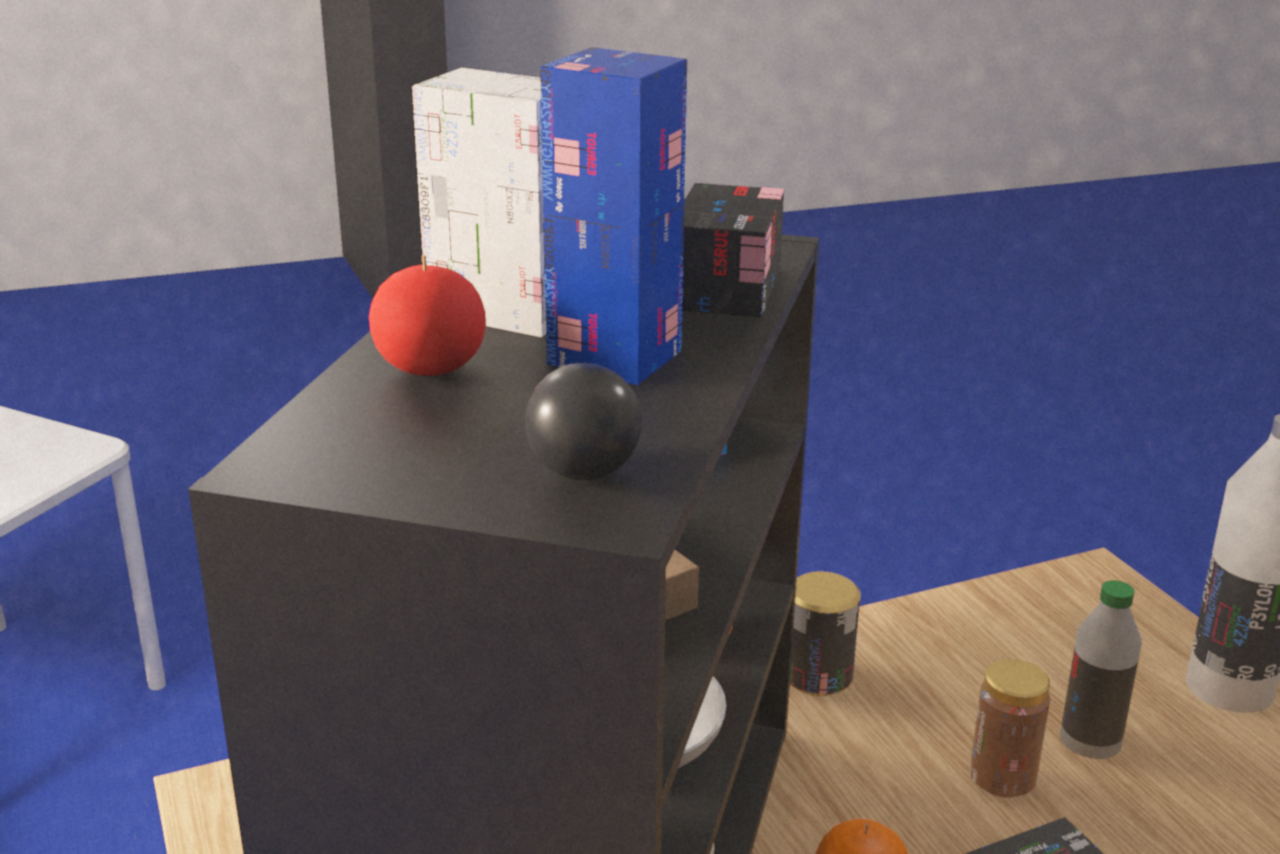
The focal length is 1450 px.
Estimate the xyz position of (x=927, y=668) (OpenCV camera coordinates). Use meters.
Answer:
(0.306, 0.257, 1.549)

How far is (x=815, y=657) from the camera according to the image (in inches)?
58.22

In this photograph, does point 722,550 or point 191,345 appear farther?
point 191,345

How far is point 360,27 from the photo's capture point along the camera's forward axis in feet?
12.05

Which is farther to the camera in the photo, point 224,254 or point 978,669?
point 224,254

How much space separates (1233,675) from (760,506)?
0.62 metres

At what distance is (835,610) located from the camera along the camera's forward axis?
4.772ft

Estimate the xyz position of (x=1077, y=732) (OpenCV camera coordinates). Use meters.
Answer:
(0.426, 0.298, 1.415)

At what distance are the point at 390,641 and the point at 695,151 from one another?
397.3cm

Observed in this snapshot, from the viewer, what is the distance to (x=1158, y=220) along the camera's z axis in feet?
15.76

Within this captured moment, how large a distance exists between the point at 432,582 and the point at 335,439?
0.424 ft

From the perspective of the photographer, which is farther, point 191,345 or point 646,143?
point 191,345

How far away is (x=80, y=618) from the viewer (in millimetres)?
2679

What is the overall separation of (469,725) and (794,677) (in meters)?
0.71

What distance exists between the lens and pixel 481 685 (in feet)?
2.72

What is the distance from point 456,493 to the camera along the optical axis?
2.697ft

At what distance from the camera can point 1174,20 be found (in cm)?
502.9
